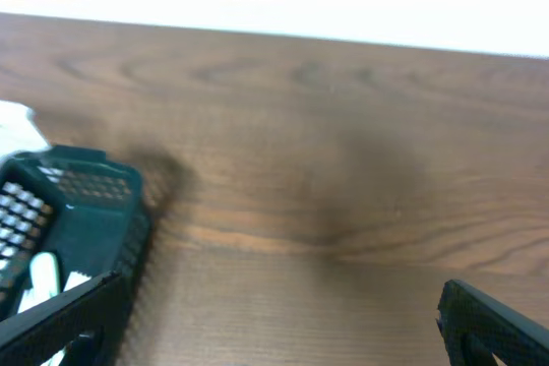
(1) How far forward along the approach axis does the basket near (59, 206) sit relative to the gripper's fingertips? Use millimetres. Just the number.
Solution: 231
(2) Could you work out how far sideways the hand must move to line up with the basket near (59, 206)? Use millimetres. Just the number. Count left as positive.
Solution: 237
